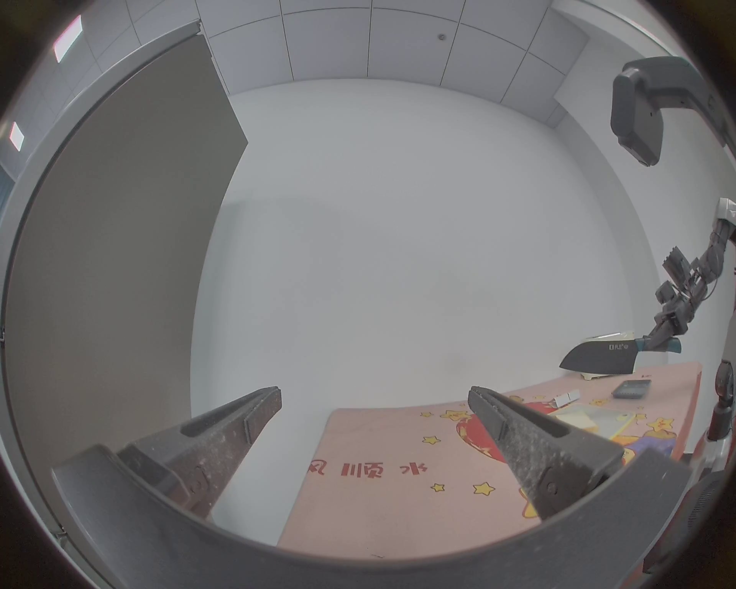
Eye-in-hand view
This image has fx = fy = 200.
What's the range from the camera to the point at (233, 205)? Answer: The point at (233, 205) sits about 0.717 meters away.
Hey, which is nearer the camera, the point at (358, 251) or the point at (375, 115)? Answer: Closer: the point at (358, 251)
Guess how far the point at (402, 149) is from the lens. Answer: 0.845 meters from the camera.
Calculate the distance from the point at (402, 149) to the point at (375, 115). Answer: Roughly 0.344 meters.
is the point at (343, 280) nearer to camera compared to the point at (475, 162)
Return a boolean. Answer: True
